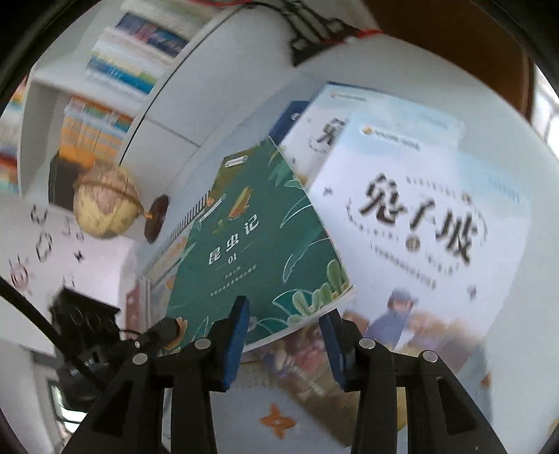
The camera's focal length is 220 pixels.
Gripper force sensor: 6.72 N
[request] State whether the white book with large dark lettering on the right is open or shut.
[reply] shut
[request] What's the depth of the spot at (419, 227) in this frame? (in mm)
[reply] About 120 mm.
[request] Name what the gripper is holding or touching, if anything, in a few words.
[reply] a dark green book
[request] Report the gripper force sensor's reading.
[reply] 6.72 N
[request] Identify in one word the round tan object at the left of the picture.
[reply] globe
